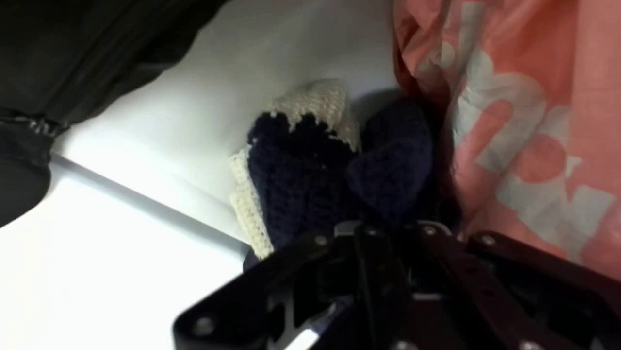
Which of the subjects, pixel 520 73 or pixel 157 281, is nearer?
pixel 520 73

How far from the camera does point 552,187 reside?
0.567 ft

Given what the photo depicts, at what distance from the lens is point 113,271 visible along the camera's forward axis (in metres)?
0.342

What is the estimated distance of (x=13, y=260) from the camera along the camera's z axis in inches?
11.42

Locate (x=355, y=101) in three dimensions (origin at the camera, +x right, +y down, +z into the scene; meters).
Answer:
(0.034, -0.060, 0.286)

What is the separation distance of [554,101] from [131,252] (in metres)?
0.343

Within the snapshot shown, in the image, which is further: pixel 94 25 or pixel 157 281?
pixel 157 281

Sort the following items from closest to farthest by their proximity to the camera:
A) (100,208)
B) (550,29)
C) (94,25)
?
(94,25) → (550,29) → (100,208)

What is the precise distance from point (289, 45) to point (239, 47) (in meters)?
0.033

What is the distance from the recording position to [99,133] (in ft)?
0.748

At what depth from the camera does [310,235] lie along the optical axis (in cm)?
12.1

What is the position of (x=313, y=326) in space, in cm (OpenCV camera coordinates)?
(0.0, 4.9, 11.8)

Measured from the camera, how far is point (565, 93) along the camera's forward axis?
6.56 inches

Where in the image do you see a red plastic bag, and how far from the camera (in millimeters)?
[529, 146], 183 millimeters

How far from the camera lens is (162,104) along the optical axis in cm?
22.9

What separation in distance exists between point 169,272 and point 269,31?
0.273m

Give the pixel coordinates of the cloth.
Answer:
(301, 194)

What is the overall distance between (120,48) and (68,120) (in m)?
0.054

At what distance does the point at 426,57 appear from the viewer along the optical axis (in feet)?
0.765
